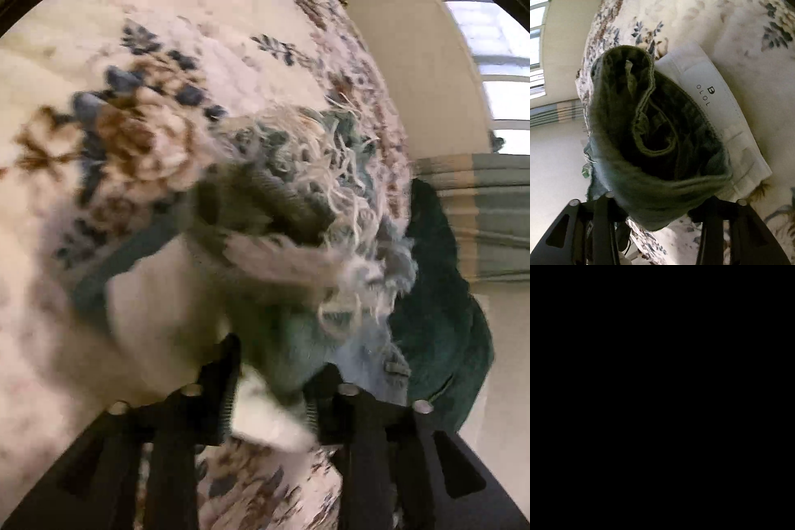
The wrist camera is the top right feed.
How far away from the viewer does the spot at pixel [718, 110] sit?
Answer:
97mm.
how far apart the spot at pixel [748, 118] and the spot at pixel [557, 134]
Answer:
2292mm.
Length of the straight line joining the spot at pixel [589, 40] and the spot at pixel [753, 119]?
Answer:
1048mm.
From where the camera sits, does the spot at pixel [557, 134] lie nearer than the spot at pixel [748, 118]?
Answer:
No.
